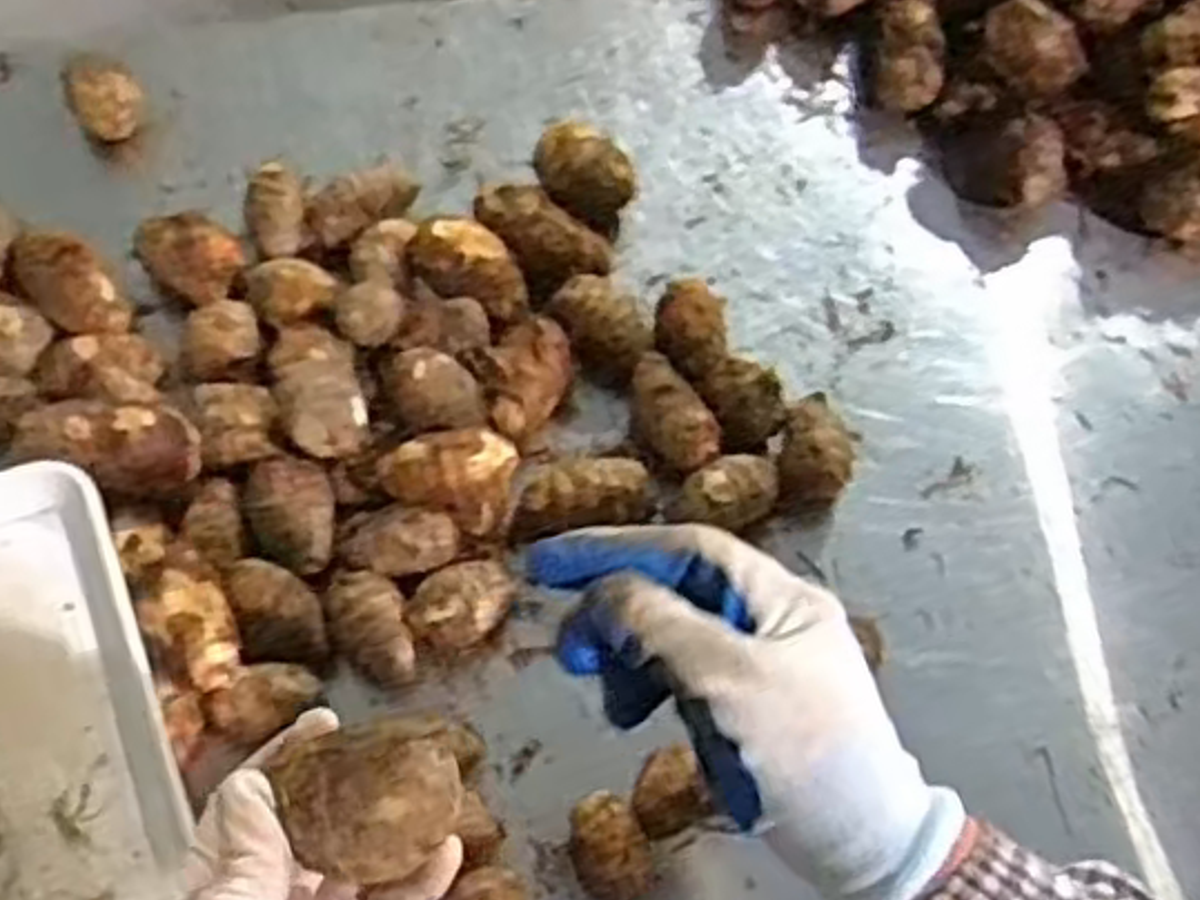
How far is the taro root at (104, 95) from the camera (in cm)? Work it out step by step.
Endpoints: (103, 57), (103, 147)
Actual size ~ 5.1 cm
Size in pixels = 147 - 57 = 90 px
Focal length ~ 1310 px
Depth = focal length * actual size / size in pixels = 1310 * 5.1 / 90 = 74.2 cm
